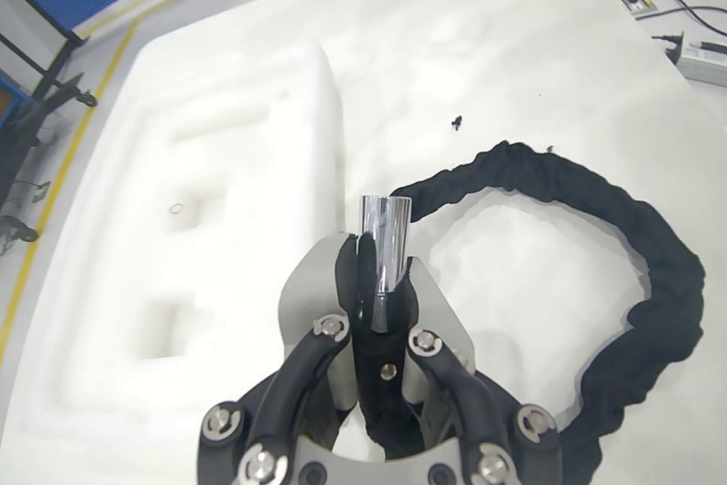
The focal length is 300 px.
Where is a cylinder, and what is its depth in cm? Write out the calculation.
Pixel: (385, 216)
Edge pixels: (378, 331), (386, 196)
Span in pixels = sqrt((386 - 378)^2 + (331 - 196)^2) = 135 px
Actual span: about 4.8 cm
Distance = focal length * actual span / span in pixels = 300 * 4.8 / 135 = 10.7 cm
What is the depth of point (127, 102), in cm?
37.2
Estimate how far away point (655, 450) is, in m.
0.137
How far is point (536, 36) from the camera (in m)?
0.265
